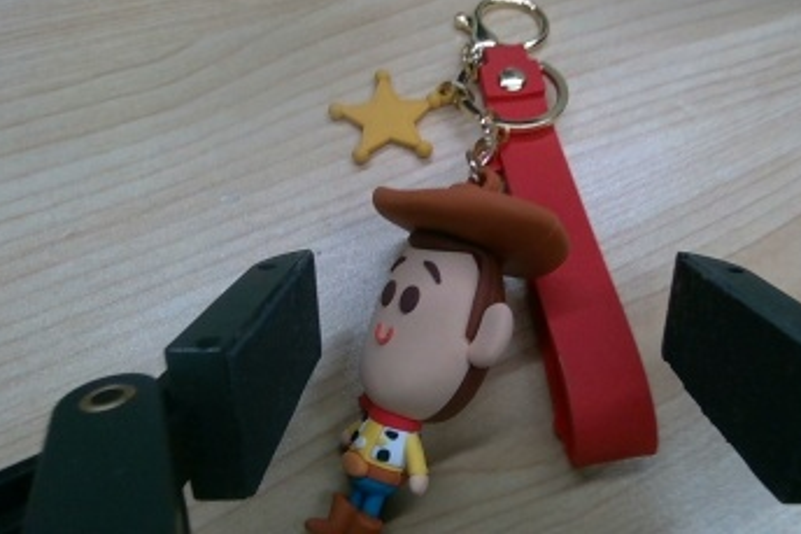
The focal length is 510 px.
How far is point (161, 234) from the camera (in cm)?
12.1
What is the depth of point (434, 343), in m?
0.09
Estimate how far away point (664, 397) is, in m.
0.11
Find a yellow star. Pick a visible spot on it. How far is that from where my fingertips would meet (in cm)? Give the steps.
Where the fingertips would meet: pixel (490, 283), depth ≈ 11.2 cm
Yellow star: pixel (387, 117), depth ≈ 13.5 cm
Forward = object depth - fingertip depth = 13.5 - 11.2 = 2.3 cm
Right of the fingertips ≈ -2.5 cm
Down from the fingertips ≈ -4.3 cm
Straight-line distance = √(forward² + right² + down²) = √(2.3² + (-2.5)² + (-4.3)²) = 5.5 cm
